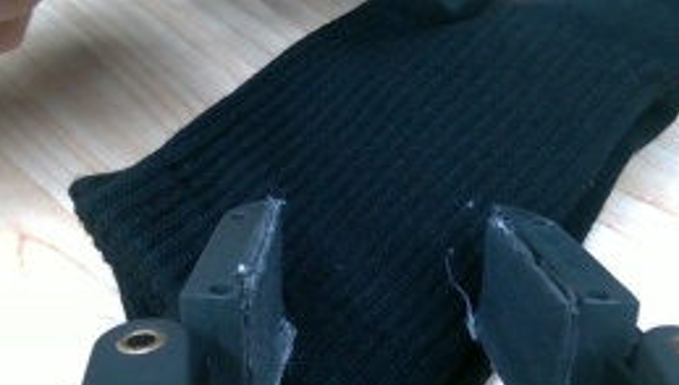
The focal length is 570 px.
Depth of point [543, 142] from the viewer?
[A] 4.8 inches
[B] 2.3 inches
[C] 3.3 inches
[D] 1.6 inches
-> [A] 4.8 inches
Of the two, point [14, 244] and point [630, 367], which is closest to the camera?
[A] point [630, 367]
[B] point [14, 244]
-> [A] point [630, 367]
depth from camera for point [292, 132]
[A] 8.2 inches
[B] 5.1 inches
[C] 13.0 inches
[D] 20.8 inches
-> [B] 5.1 inches
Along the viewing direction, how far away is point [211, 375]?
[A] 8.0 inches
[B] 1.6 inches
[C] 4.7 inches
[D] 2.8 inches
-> [D] 2.8 inches
